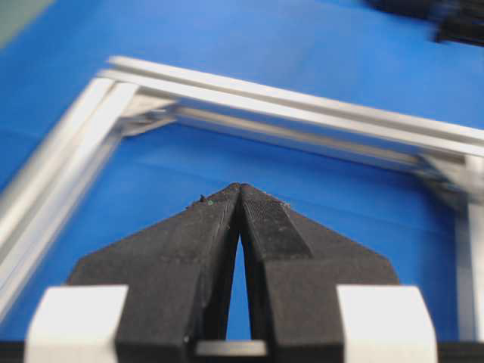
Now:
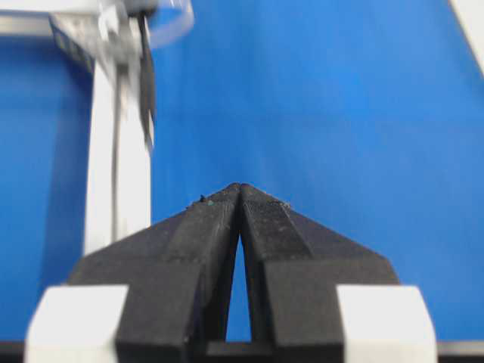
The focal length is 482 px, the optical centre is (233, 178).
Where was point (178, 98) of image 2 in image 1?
out of view
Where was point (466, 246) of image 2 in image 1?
out of view
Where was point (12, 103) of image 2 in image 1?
[380, 219]
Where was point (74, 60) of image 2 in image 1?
[433, 187]
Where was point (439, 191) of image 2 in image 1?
out of view
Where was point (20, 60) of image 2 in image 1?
[382, 179]
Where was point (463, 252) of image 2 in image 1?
out of view
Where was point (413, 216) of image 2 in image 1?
out of view
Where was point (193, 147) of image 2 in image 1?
out of view
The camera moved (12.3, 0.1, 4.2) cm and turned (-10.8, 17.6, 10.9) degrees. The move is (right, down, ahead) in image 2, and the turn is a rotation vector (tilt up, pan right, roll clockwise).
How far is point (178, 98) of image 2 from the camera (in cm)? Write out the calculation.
Same point in image 1: out of view, so can't triangulate
Depth by eye ≈ 30.6 cm
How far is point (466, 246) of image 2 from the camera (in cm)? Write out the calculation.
Same point in image 1: out of view, so can't triangulate
Depth by eye ≈ 28.3 cm
